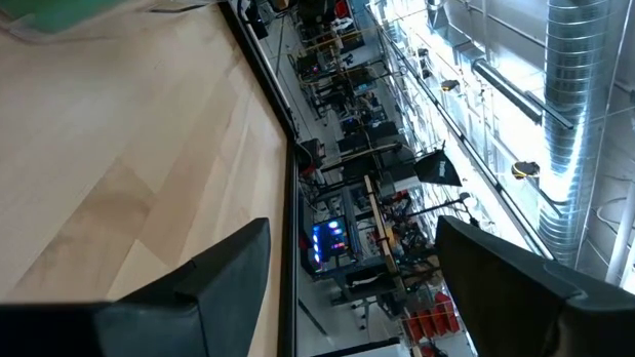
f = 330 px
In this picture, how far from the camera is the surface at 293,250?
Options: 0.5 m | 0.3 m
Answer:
0.5 m
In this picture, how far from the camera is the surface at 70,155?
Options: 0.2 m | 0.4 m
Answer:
0.2 m
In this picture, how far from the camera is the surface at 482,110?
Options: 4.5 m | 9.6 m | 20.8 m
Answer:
4.5 m
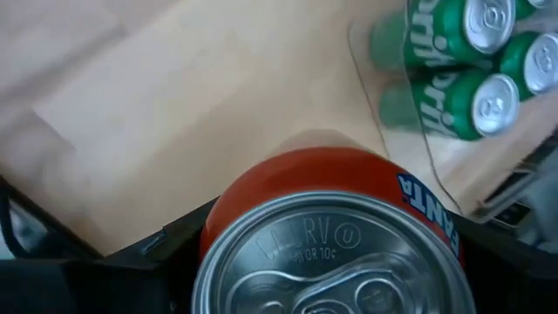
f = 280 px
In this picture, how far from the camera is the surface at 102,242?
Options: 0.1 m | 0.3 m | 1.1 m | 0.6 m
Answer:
0.3 m
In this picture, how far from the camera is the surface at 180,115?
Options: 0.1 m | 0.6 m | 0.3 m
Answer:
0.3 m
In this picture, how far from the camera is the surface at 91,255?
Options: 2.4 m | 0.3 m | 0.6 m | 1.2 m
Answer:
0.3 m
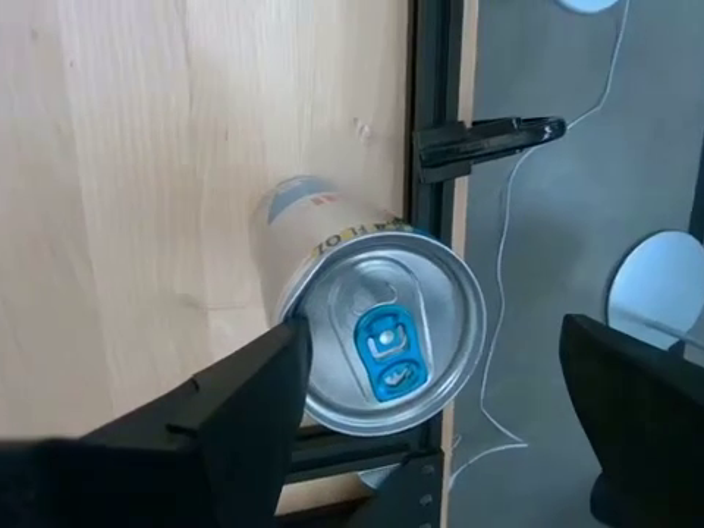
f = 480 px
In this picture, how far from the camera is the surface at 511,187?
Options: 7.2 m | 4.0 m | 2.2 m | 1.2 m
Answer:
1.2 m
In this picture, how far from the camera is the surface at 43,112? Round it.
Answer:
0.2 m
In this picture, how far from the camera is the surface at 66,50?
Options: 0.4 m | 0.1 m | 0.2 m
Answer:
0.2 m
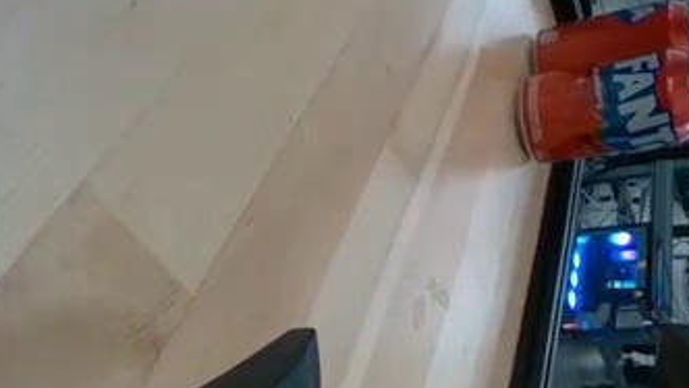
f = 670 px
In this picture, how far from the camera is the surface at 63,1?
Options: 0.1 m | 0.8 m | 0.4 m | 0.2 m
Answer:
0.2 m
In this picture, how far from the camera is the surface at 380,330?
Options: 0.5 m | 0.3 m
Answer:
0.3 m
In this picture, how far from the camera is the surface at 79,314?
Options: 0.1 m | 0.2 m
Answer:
0.2 m
